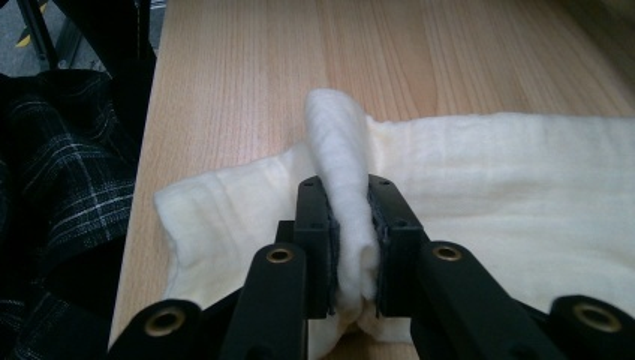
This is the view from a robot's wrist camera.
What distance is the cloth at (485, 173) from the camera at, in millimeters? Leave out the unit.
117
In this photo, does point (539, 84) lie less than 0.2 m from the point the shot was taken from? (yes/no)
Yes.
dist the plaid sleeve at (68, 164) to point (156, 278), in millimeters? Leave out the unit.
109
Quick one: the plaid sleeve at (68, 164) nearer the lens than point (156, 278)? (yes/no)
No.
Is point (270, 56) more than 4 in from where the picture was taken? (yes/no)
Yes.
